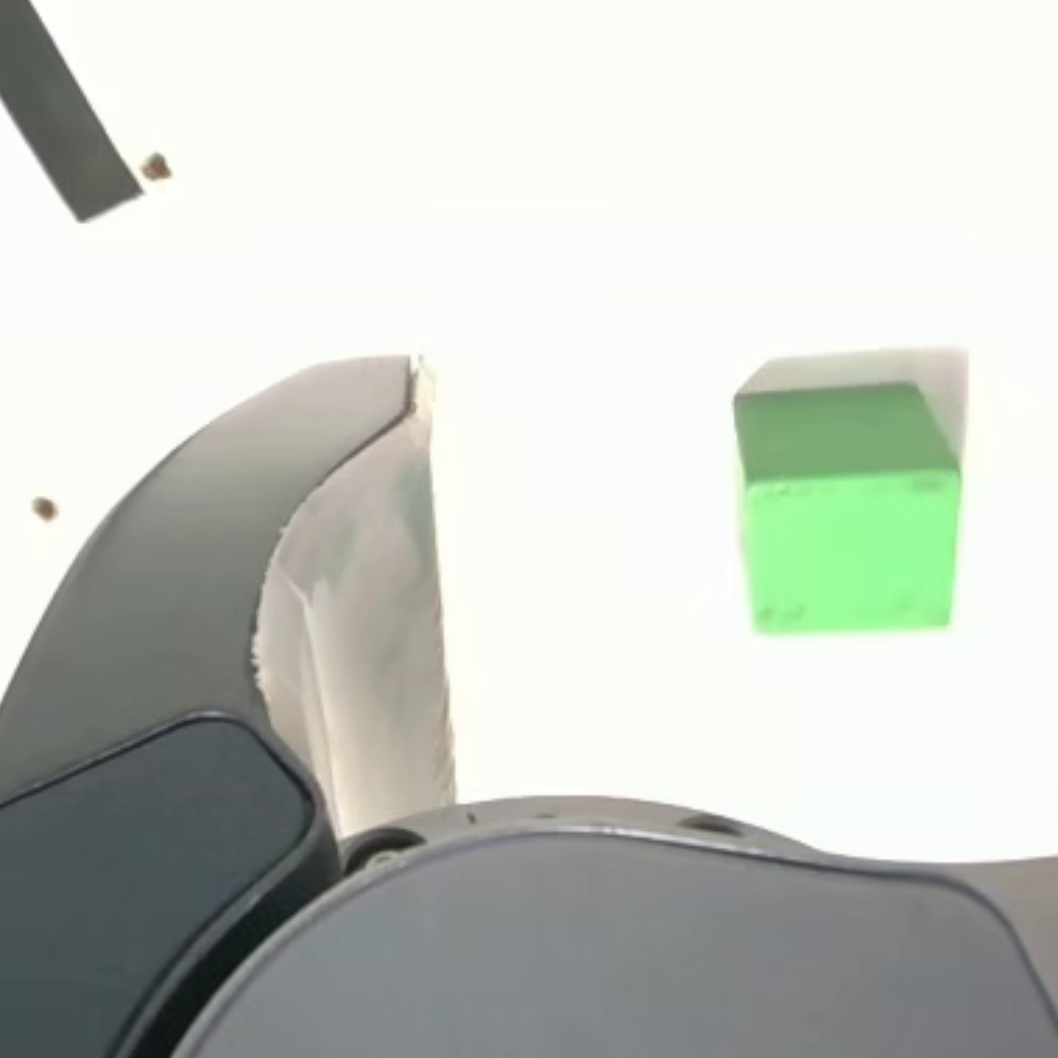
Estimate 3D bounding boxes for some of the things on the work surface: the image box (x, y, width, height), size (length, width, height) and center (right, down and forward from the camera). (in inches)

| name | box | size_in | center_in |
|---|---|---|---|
| green cube | [734, 385, 226, 249] | [1.6, 1.5, 1.5] | [2.6, -0.3, 9.5] |

